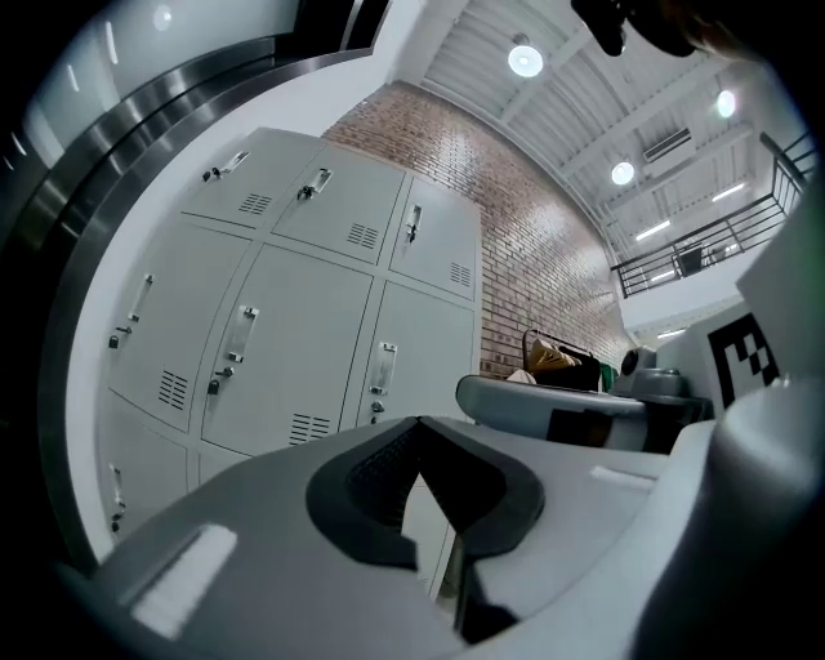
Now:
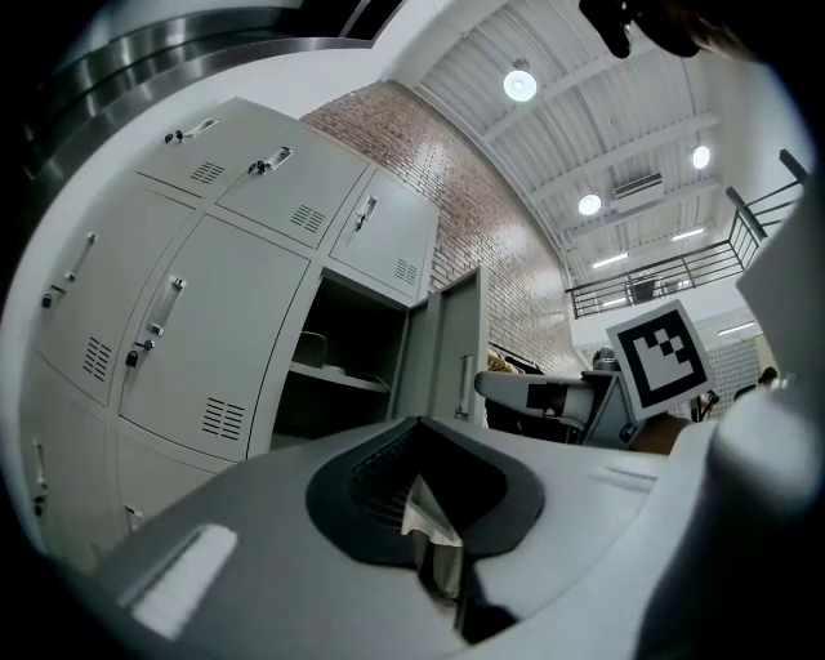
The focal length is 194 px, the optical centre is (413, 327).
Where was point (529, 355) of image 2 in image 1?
[581, 342]
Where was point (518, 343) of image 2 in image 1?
[570, 331]
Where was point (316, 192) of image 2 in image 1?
[364, 209]
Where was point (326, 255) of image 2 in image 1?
[386, 269]
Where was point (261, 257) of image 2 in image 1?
[327, 278]
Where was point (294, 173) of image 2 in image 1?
[339, 193]
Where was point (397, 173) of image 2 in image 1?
[426, 173]
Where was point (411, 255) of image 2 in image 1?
[462, 257]
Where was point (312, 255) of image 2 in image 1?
[374, 271]
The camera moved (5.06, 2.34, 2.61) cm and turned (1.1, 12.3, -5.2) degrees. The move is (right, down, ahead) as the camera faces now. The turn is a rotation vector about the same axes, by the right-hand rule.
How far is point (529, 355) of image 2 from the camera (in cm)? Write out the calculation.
Match in image 1: (581, 342)
Lens distortion: too large to triangulate
Estimated depth: about 193.3 cm
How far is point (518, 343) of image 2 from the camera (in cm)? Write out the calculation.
Match in image 1: (570, 331)
Lens distortion: too large to triangulate
Estimated depth: about 181.6 cm
